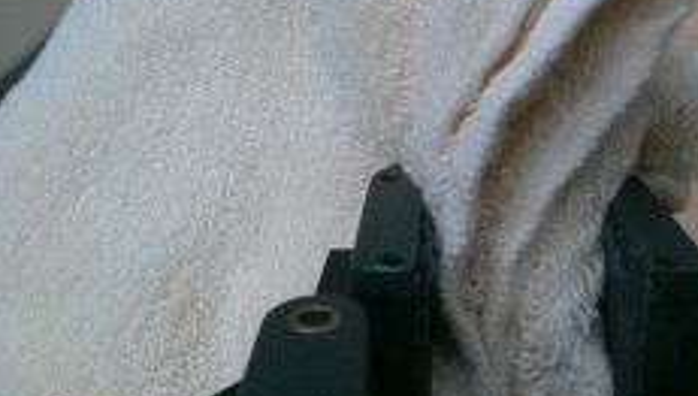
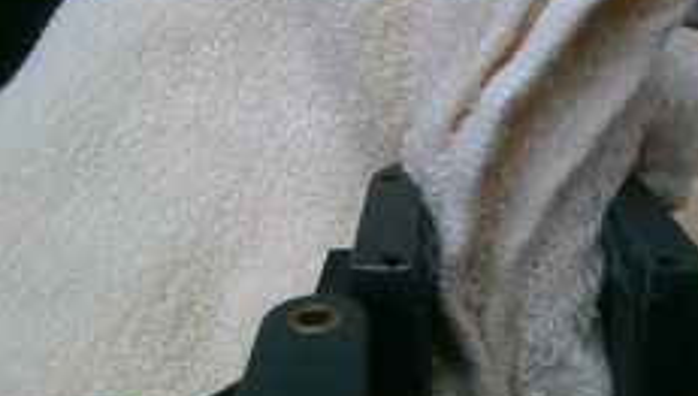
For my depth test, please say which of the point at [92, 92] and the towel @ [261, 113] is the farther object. From the camera's viewpoint, the farther of the point at [92, 92] and the towel @ [261, 113] is the point at [92, 92].
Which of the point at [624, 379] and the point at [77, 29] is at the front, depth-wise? Comparing the point at [624, 379] and the point at [77, 29], the smaller distance from the camera belongs to the point at [624, 379].
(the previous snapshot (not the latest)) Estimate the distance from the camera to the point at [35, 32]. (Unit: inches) Relative to the camera, the point at [35, 32] sits at a depth of 16.8 inches.
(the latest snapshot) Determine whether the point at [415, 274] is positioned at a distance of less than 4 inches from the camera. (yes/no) Yes.
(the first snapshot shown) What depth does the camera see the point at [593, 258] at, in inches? From the lens, the point at [593, 258] is about 3.3 inches away.
